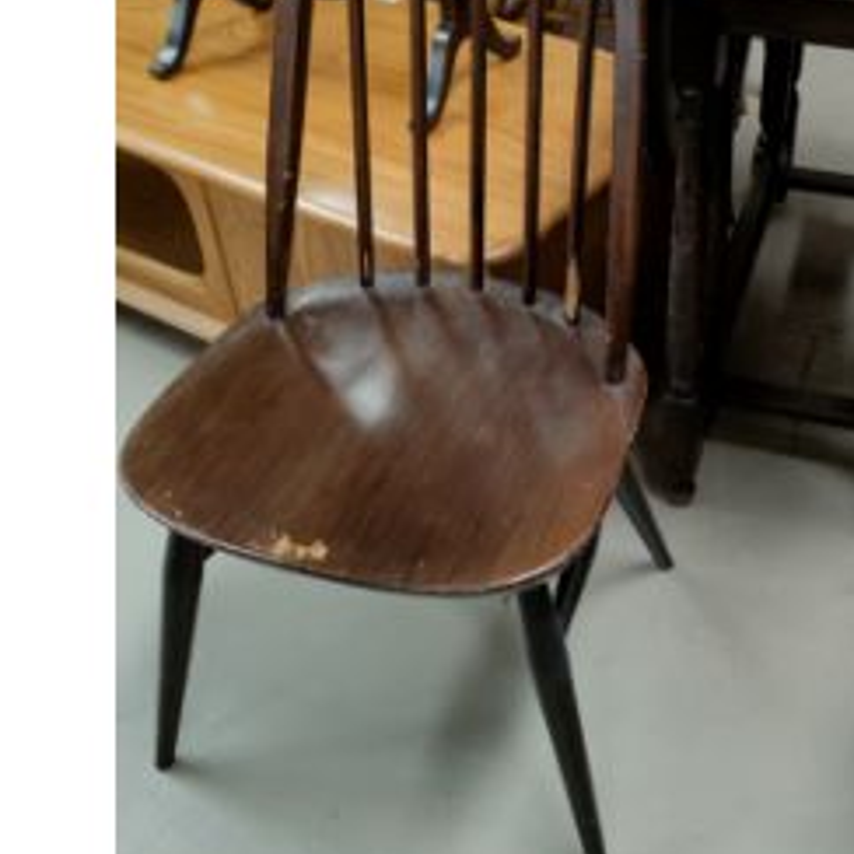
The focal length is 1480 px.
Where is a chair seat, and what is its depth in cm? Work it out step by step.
Position in the image: (393, 439)
Edges: (124, 449), (635, 428)
Span in pixels = sqrt((635 - 124)**2 + (449 - 428)**2) = 511 px
Actual span ~ 41.9 cm
Depth = focal length * actual span / span in pixels = 1480 * 41.9 / 511 = 121.4 cm
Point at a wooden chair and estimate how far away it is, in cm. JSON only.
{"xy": [428, 358], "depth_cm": 130.4}
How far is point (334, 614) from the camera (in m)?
1.594
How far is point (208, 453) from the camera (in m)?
1.194
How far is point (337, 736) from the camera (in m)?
1.473
